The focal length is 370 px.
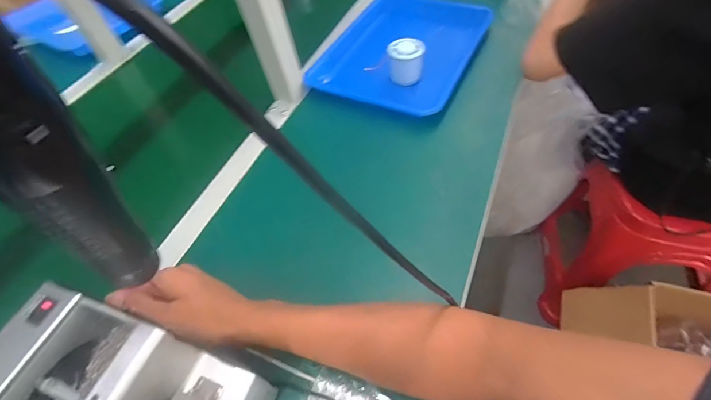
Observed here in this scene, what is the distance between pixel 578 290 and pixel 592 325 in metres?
0.085

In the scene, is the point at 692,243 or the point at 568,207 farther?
the point at 568,207

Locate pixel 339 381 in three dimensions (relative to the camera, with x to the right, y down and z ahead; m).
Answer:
(-0.016, 0.183, 0.382)

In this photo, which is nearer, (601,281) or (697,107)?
(697,107)

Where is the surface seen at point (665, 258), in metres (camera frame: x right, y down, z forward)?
(0.664, 0.125, 0.768)

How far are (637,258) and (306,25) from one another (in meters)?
1.044

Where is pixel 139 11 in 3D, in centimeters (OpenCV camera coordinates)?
(-5.0, -4.4, 8.6)

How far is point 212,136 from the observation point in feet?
2.609

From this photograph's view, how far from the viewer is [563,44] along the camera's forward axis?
745 mm

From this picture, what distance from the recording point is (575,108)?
2.618 ft

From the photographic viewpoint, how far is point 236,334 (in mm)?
363

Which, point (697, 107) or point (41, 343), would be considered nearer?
point (41, 343)

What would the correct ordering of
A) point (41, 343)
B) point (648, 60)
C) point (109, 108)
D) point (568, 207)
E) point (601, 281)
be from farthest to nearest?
point (568, 207) → point (601, 281) → point (109, 108) → point (648, 60) → point (41, 343)

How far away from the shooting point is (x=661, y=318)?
0.805 meters

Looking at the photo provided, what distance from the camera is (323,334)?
36.0 centimetres

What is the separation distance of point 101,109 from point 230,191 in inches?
17.70

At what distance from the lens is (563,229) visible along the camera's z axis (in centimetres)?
105.8

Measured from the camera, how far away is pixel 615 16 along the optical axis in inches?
24.37

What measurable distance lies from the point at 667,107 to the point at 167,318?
81.3 cm

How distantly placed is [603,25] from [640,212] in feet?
1.224

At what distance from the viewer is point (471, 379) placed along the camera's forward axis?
312 millimetres

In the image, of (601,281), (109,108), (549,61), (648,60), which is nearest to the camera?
(549,61)

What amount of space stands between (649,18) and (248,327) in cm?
73.8
